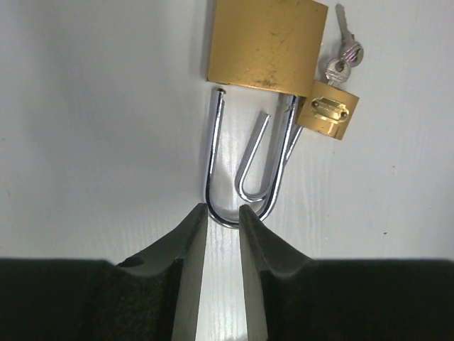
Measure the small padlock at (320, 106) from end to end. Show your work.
Real size ≈ 2.9 cm
Edge pixels: (304, 100), (350, 119)
Size in the image = √((350 − 304)² + (119 − 100)²) = 50 px
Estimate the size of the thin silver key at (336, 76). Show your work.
Real size ≈ 1.5 cm
Edge pixels: (334, 86), (341, 59)
Size in the image = √((341 − 334)² + (86 − 59)²) = 28 px
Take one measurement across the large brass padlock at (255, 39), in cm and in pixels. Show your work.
Real size ≈ 5.4 cm
Edge pixels: (213, 33), (319, 50)
Size in the image = √((319 − 213)² + (50 − 33)²) = 107 px
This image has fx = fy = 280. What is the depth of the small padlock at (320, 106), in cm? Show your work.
Distance = focal length × real size / size in the image = 280 × 2.9 / 50 = 16.2 cm
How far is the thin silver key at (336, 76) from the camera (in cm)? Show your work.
Distance = focal length × real size / size in the image = 280 × 1.5 / 28 = 15.0 cm
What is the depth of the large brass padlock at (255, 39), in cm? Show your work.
Distance = focal length × real size / size in the image = 280 × 5.4 / 107 = 14.1 cm
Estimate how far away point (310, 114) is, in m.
0.154
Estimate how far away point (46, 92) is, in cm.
13.3
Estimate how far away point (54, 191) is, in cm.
14.7
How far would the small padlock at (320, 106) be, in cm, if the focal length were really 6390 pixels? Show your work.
Distance = focal length × real size / size in the image = 6390 × 2.9 / 50 = 370.6 cm
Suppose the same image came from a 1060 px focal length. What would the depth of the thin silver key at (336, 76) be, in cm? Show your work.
Distance = focal length × real size / size in the image = 1060 × 1.5 / 28 = 56.8 cm
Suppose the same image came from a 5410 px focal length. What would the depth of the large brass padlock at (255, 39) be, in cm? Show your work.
Distance = focal length × real size / size in the image = 5410 × 5.4 / 107 = 273.0 cm
